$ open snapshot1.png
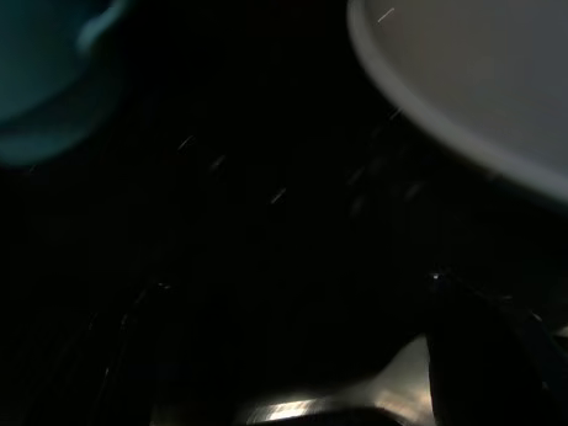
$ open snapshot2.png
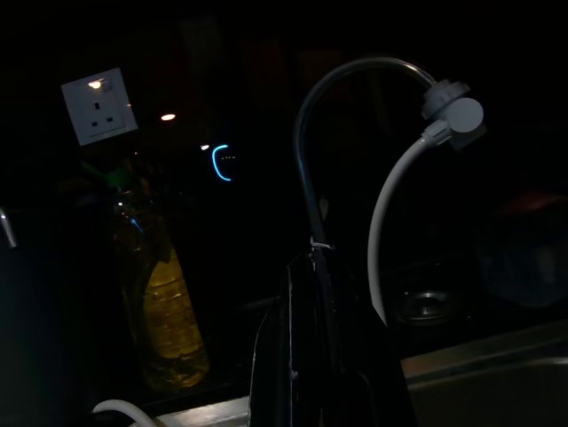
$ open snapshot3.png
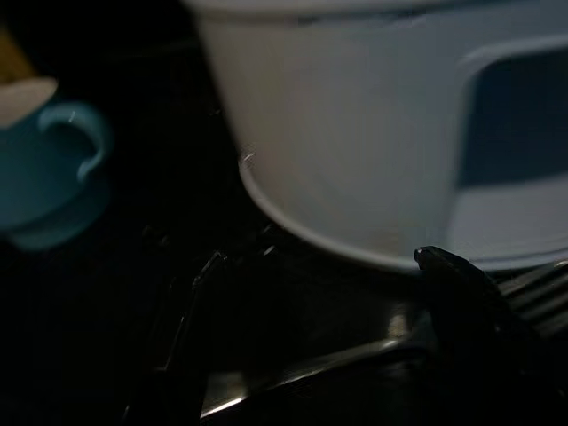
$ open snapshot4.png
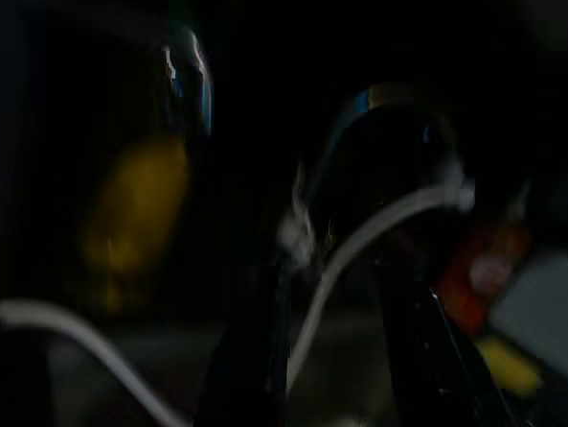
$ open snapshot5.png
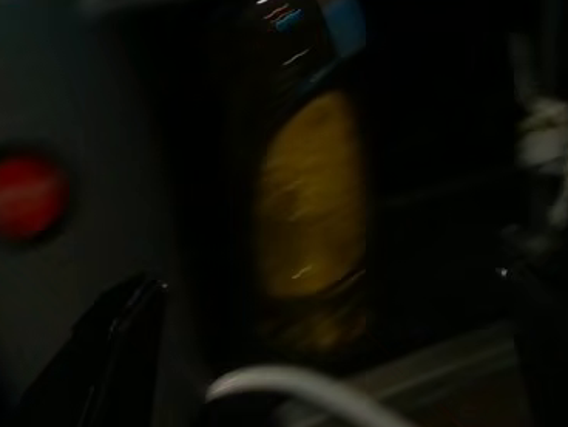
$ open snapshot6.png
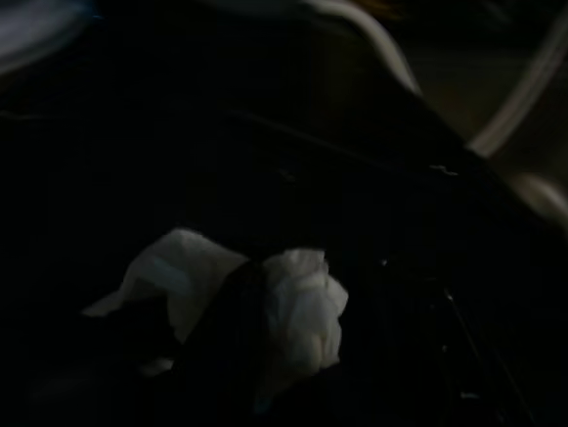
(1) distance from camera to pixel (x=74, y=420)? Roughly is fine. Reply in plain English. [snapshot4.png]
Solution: Its depth is about 31 centimeters.
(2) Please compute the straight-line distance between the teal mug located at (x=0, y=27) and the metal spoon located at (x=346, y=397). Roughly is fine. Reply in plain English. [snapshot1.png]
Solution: ~15 centimeters
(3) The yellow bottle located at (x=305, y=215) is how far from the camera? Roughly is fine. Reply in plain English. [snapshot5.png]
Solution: 40 centimeters from the camera.
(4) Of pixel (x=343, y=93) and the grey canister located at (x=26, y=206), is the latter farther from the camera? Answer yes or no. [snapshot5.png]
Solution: no
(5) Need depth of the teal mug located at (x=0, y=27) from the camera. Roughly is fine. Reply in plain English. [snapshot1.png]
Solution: It's roughly 15 centimeters from the lens.
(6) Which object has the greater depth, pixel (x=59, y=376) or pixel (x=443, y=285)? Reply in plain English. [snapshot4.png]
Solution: Pixel (x=443, y=285) is the farther one.
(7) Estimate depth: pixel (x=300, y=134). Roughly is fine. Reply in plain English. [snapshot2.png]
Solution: I'd estimate 40 centimeters.
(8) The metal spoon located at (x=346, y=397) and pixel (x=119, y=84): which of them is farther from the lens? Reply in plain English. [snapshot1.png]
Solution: pixel (x=119, y=84)
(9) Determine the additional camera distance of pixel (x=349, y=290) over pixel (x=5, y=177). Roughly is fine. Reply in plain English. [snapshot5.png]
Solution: Around 17 centimeters deeper.
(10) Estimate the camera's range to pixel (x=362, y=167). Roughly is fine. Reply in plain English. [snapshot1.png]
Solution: 15 centimeters, roughly.
